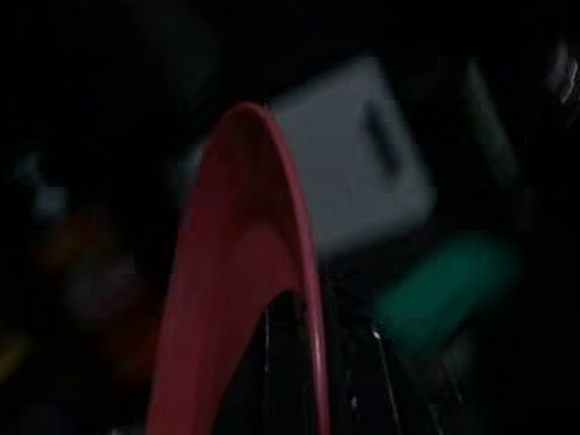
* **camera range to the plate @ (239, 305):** 21.3 cm
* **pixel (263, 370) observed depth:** 8.1 cm
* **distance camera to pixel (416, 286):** 44.3 cm
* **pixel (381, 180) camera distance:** 62.6 cm
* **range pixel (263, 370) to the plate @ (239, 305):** 13.3 cm
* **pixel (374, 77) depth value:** 61.5 cm
